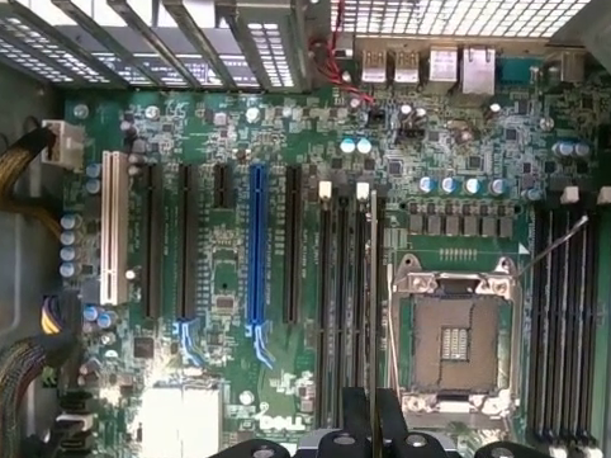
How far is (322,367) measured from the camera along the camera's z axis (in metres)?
0.286

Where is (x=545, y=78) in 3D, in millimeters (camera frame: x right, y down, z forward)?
(138, -87, 281)

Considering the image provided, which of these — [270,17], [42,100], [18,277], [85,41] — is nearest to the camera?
[270,17]

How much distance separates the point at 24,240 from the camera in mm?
276

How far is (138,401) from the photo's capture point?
11.64 inches

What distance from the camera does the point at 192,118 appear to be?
29.6 cm

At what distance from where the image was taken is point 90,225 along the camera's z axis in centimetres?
29.7

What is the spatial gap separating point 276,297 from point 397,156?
108mm

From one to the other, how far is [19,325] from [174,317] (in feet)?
0.261

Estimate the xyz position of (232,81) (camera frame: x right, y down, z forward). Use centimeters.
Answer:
(-3.9, -8.0, 27.8)

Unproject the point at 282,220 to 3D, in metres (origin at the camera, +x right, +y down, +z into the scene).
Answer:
(-0.013, -0.005, 0.291)

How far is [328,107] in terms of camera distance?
11.48 inches

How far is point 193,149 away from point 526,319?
8.60 inches

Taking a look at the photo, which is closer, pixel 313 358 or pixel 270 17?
pixel 270 17

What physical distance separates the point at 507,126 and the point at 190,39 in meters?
0.180

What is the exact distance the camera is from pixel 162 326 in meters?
0.295

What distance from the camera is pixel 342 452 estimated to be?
0.101m

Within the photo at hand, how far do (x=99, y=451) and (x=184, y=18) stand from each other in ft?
0.809

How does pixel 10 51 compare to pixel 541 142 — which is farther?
pixel 541 142

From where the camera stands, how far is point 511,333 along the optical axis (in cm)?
28.2

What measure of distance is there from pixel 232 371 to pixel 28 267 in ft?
0.413

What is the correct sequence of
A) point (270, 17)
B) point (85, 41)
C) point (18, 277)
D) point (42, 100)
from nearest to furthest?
1. point (270, 17)
2. point (85, 41)
3. point (18, 277)
4. point (42, 100)

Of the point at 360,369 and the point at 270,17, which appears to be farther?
the point at 360,369
